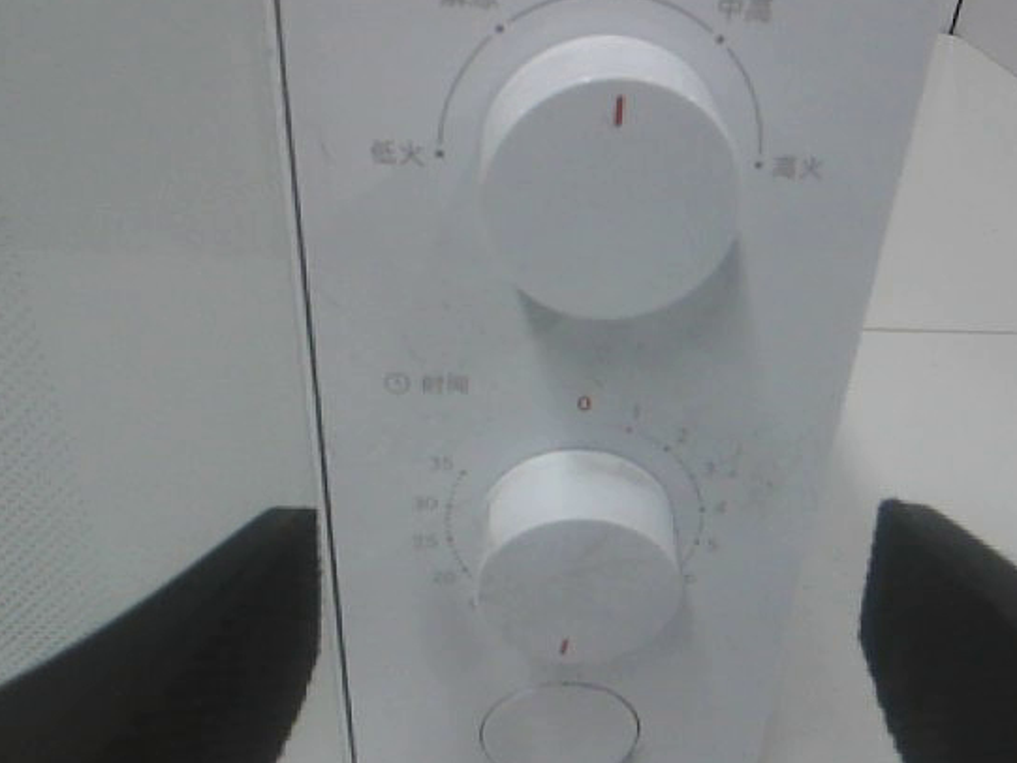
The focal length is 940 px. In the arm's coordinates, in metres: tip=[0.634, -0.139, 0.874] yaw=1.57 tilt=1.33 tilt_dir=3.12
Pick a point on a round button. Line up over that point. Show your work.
Round button: at (557, 735)
Spot straight below the gripper: below the image
Gap right in the image: about 0.003 m
Gap up in the image: about 0.042 m
Image right, in the arm's axes = (cos(yaw), sin(yaw)) = (cos(1.57), sin(1.57)) = (0.001, 1.000)
Image up, in the arm's axes = (-sin(yaw), cos(yaw)) = (-1.000, 0.001)
Move = gap right * image right + gap up * image up = 0.003 * (0.001, 1.000) + 0.042 * (-1.000, 0.001) = (-0.042, 0.003) m
Goal = tip + move = (0.634, -0.139) + (-0.042, 0.003) = (0.592, -0.136) m
Distance to move = sqrt((-0.042)^2 + 0.003^2) = 0.042 m
Already lined up (within 0.02 m)? 0.042 >= 0.02, so no
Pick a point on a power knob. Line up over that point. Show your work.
Power knob: at (608, 175)
Spot straight below the gripper: below the image
Gap right in the image: about -0.001 m
Gap up in the image: about 0.034 m
Image right, in the arm's axes = (cos(yaw), sin(yaw)) = (cos(1.57), sin(1.57)) = (0.001, 1.000)
Image up, in the arm's axes = (-sin(yaw), cos(yaw)) = (-1.000, 0.001)
Move = gap right * image right + gap up * image up = -0.001 * (0.001, 1.000) + 0.034 * (-1.000, 0.001) = (-0.034, -0.001) m
Goal = tip + move = (0.634, -0.139) + (-0.034, -0.001) = (0.600, -0.140) m
Distance to move = sqrt((-0.034)^2 + (-0.001)^2) = 0.034 m
Already lined up (within 0.02 m)? 0.034 >= 0.02, so no
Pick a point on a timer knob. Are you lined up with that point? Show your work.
Timer knob: at (579, 555)
Spot straight below the gripper: below the image
Gap right in the image: about 0.001 m
Gap up in the image: about 0.030 m
Image right, in the arm's axes = (cos(yaw), sin(yaw)) = (cos(1.57), sin(1.57)) = (0.001, 1.000)
Image up, in the arm's axes = (-sin(yaw), cos(yaw)) = (-1.000, 0.001)
Move = gap right * image right + gap up * image up = 0.001 * (0.001, 1.000) + 0.030 * (-1.000, 0.001) = (-0.030, 0.001) m
Goal = tip + move = (0.634, -0.139) + (-0.030, 0.001) = (0.604, -0.138) m
Distance to move = sqrt((-0.030)^2 + 0.001^2) = 0.030 m
Lined up (within 0.02 m)? 0.030 >= 0.02, so no
